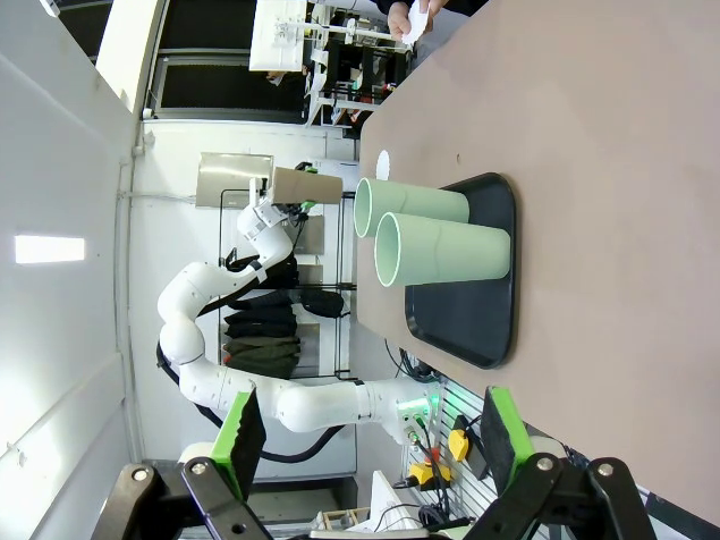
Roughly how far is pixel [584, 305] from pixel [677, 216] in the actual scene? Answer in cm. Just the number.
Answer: 14.0
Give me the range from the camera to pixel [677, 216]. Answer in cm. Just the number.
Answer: 26.6
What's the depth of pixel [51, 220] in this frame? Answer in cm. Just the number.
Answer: 218.4
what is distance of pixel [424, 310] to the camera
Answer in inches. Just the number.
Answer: 29.4
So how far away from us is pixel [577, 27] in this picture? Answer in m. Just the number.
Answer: 0.354
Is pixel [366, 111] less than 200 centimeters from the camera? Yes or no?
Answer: no
